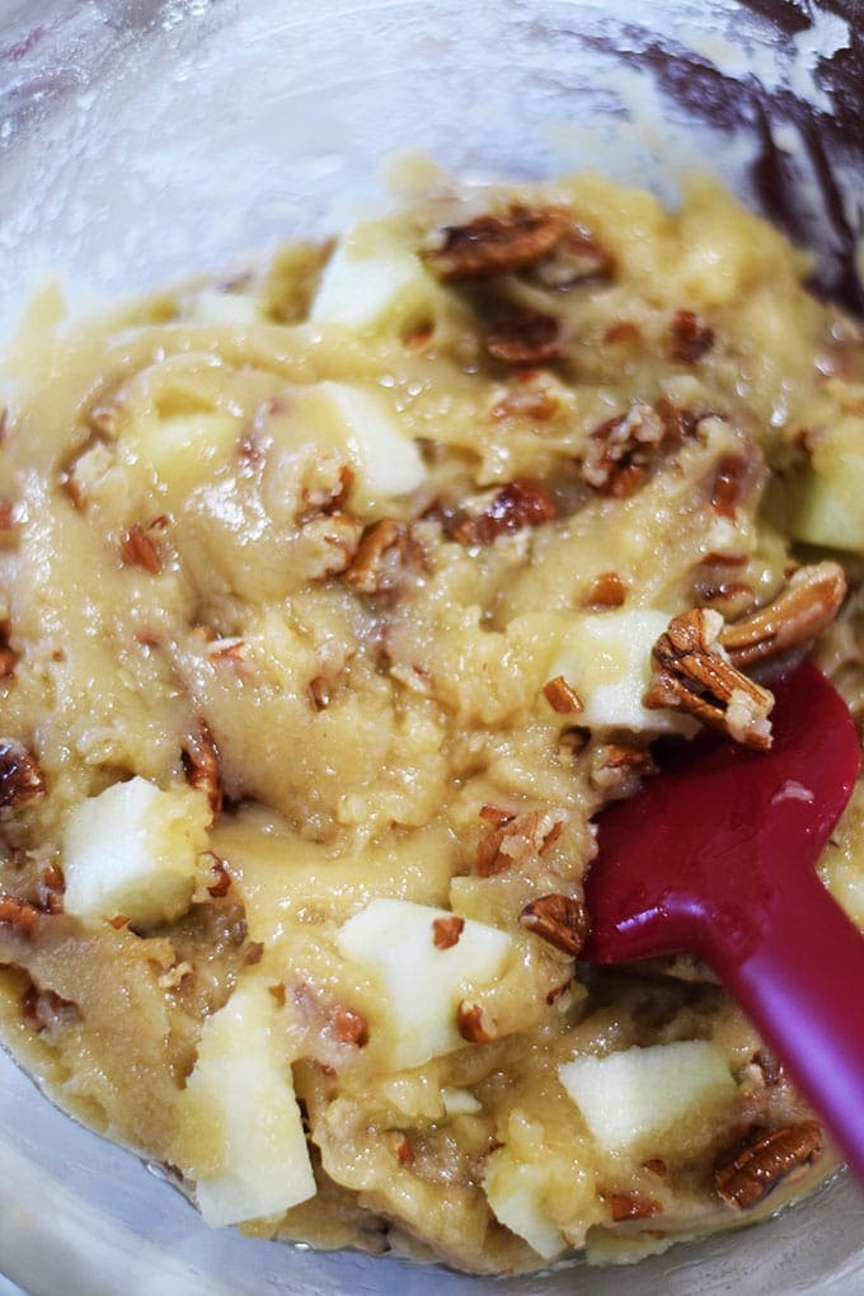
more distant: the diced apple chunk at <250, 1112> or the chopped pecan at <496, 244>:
The chopped pecan
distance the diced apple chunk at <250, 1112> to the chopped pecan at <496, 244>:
12.9 centimeters
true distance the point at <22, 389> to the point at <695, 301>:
9.9 centimeters
